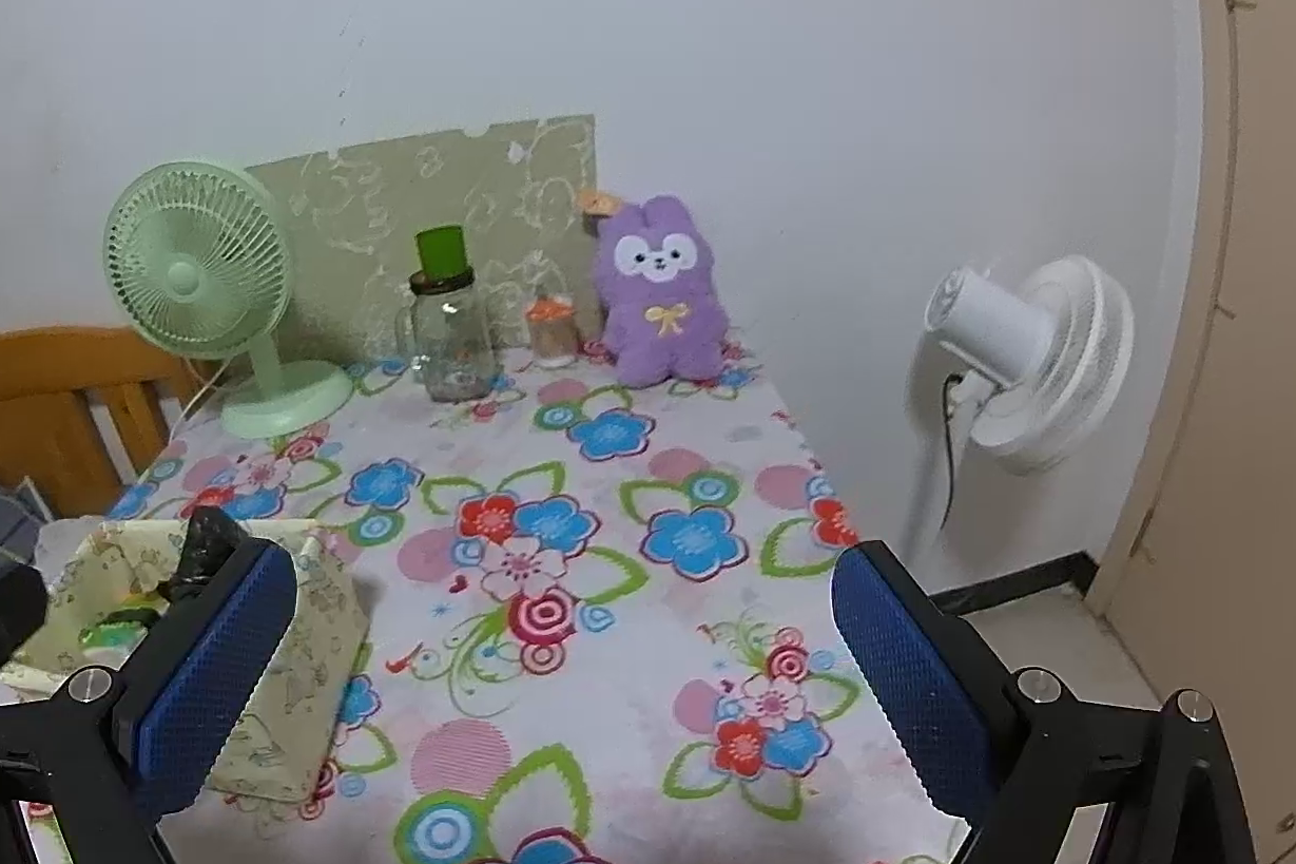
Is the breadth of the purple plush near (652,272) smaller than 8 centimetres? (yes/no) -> no
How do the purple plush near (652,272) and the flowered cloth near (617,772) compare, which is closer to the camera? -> The nearer one is the flowered cloth.
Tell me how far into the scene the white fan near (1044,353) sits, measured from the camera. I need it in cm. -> Its depth is about 60.8 centimetres.
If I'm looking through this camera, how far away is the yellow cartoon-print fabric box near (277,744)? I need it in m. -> Roughly 0.257 metres.
